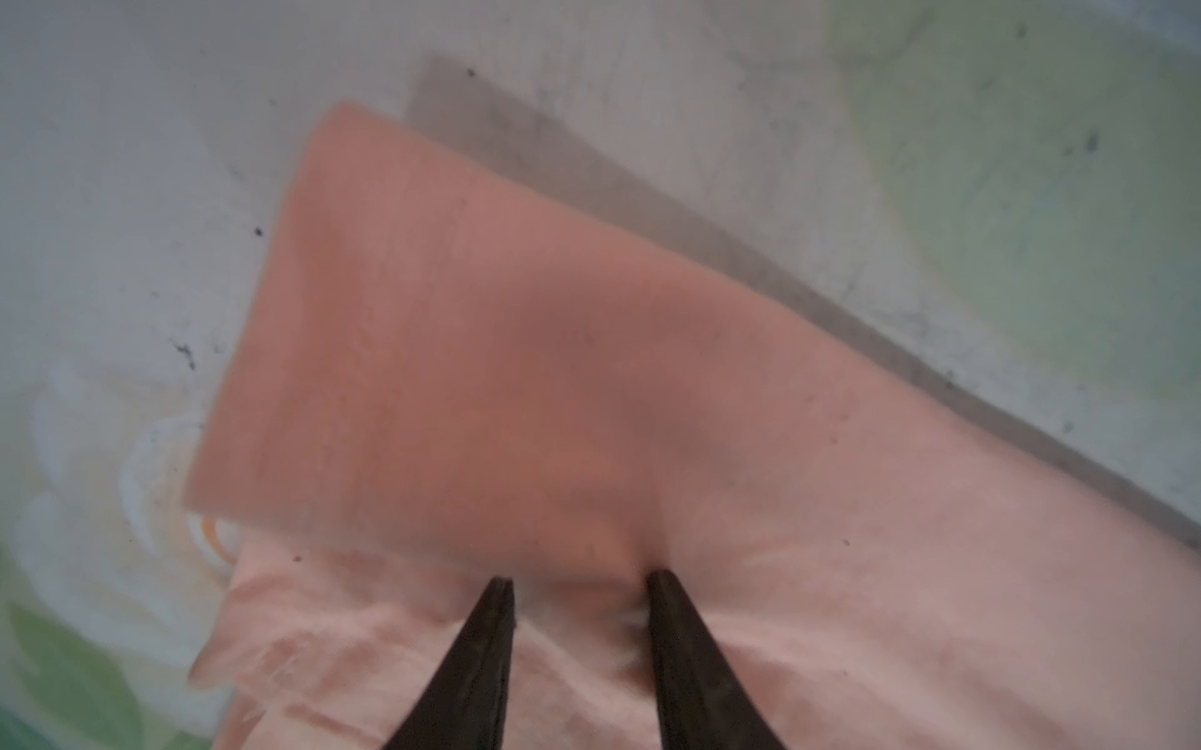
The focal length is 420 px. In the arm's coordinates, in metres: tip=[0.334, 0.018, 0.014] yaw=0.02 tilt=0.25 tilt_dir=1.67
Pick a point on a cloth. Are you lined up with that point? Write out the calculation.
Cloth: at (506, 397)
Going straight down, the gripper lands at: (582, 605)
Error right in the image ≈ -0.015 m
Error up in the image ≈ 0.046 m
Image right, in the arm's axes = (cos(yaw), sin(yaw)) = (cos(0.02), sin(0.02)) = (1.000, 0.020)
Image up, in the arm's axes = (-sin(yaw), cos(yaw)) = (-0.020, 1.000)
Move = error right × image right + error up × image up = -0.015 × (1.000, 0.020) + 0.046 × (-0.020, 1.000) = (-0.016, 0.046) m
New position = tip + move = (0.334, 0.018) + (-0.016, 0.046) = (0.318, 0.064) m
Distance to move = √((-0.016)² + 0.046²) = 0.049 m
Lined up (within 0.02 m)? 0.049 ≥ 0.02, so no
